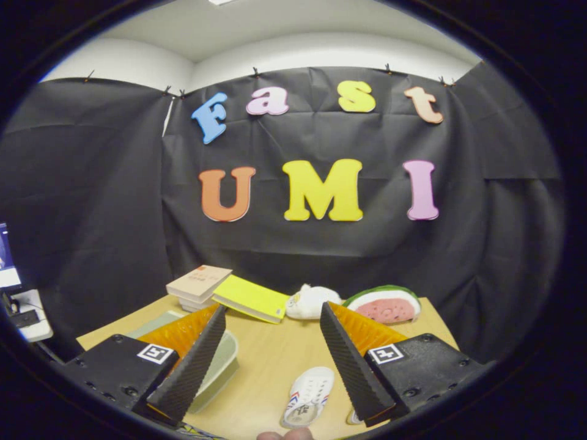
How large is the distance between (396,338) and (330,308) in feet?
0.212

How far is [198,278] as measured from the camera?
0.644 metres

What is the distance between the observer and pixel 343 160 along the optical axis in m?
0.803

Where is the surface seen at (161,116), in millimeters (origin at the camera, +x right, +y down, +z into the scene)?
(-839, -796, 886)

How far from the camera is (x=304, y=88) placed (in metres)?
0.789

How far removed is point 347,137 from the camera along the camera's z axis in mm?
785

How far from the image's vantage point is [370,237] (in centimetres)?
80.1

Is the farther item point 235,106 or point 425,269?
point 235,106

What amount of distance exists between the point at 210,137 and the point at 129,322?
42.04 inches

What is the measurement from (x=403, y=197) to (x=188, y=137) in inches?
46.92

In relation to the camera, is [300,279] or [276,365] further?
[300,279]

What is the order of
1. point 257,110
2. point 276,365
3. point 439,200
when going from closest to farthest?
1. point 276,365
2. point 439,200
3. point 257,110

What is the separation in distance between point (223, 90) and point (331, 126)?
2.341 ft

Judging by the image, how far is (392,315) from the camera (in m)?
0.502

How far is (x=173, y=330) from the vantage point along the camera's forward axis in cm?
8.5

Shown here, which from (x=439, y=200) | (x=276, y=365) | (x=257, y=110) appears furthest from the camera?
(x=257, y=110)

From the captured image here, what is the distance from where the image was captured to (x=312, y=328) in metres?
0.541

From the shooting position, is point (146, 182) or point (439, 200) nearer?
point (439, 200)

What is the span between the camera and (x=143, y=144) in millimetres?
807

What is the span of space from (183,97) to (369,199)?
4.500ft

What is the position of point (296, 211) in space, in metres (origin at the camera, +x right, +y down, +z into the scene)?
(0.015, -0.041, 0.862)

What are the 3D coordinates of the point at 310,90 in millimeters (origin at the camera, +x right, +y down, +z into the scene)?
(108, -757, 785)

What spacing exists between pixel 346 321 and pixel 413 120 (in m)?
1.031
